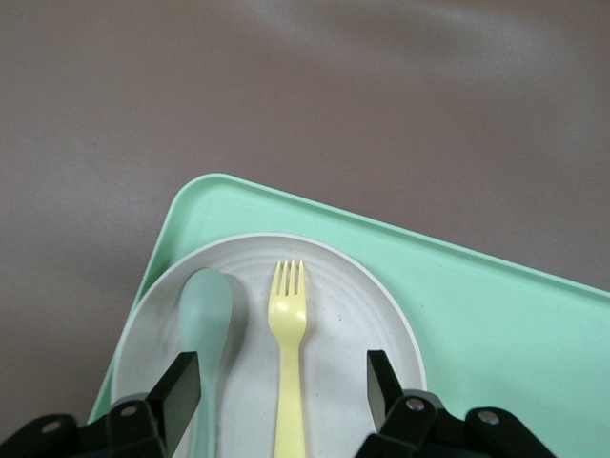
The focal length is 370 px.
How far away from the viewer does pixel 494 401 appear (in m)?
0.23

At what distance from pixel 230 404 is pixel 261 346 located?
42 mm

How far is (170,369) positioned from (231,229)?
0.466 ft

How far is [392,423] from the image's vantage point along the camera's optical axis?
0.333ft

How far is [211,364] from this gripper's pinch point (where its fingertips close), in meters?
0.08

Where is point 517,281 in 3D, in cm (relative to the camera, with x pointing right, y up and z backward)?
(13.9, -3.4, -24.3)

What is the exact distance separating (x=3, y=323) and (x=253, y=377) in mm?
199

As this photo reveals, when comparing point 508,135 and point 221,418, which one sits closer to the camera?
point 221,418

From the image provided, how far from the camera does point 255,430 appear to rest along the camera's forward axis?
242 millimetres

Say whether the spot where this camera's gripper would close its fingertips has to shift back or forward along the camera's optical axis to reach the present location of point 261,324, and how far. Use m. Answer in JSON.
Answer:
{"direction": "forward", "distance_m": 0.088}

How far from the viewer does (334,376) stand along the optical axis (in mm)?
244

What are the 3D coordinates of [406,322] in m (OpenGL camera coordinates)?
(0.059, -0.055, -0.220)

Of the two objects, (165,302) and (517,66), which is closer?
(165,302)

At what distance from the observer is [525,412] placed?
0.23 m

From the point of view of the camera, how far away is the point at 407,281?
0.824 ft

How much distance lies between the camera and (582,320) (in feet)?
0.77

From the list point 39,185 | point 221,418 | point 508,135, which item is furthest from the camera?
point 39,185

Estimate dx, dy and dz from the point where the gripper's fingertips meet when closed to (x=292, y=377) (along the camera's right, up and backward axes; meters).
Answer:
(0.001, -0.035, -0.074)

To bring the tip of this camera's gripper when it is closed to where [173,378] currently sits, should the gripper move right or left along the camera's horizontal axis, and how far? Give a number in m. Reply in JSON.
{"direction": "left", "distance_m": 0.037}

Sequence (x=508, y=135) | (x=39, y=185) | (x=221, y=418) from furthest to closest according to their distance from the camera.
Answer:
(x=39, y=185), (x=508, y=135), (x=221, y=418)

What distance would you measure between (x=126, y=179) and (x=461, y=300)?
0.863 ft

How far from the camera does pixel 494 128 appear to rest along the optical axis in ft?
0.86

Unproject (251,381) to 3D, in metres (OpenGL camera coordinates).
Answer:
(-0.038, -0.101, -0.246)

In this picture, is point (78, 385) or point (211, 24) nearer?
point (78, 385)

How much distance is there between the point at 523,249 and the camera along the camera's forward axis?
24.7 cm

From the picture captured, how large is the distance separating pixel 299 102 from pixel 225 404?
221 millimetres

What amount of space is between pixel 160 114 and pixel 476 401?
309 millimetres
